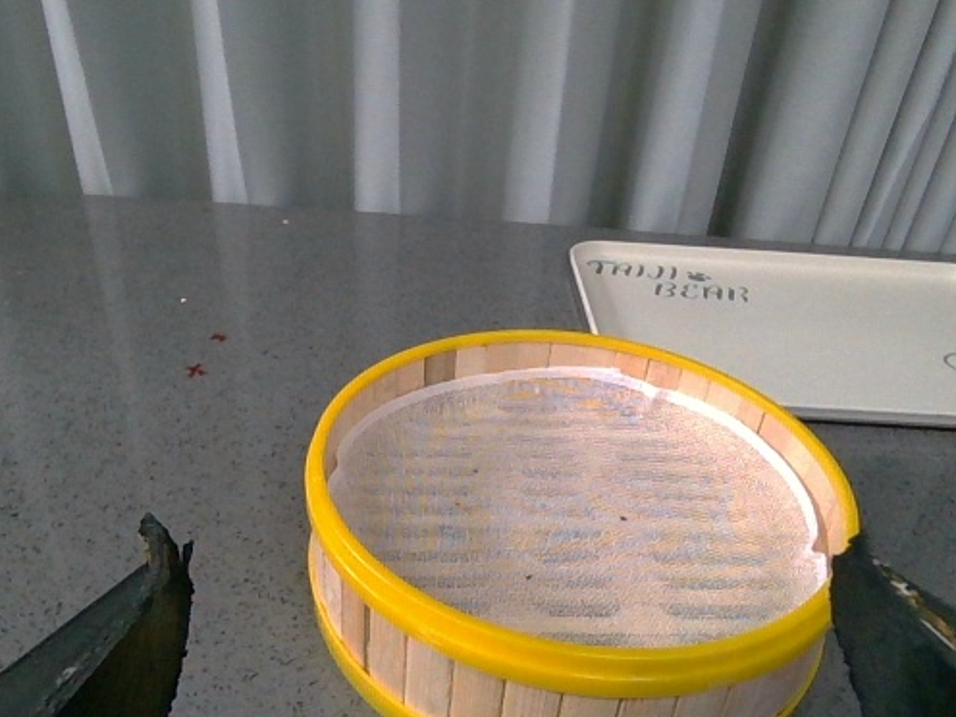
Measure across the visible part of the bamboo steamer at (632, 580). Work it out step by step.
True span ~ 18.4 cm
Edges: (306, 486), (823, 635)
Span in pixels = sqrt((823 - 306)**2 + (635 - 486)**2) = 538 px
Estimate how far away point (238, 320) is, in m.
0.55
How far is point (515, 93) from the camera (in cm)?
71.3
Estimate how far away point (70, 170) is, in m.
0.79
